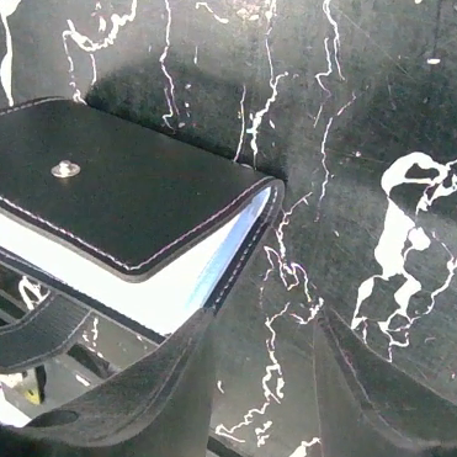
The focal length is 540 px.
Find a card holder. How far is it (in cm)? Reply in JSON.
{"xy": [132, 213], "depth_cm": 16.1}
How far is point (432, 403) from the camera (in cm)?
8.3
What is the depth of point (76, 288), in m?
0.186
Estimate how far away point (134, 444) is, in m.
0.075
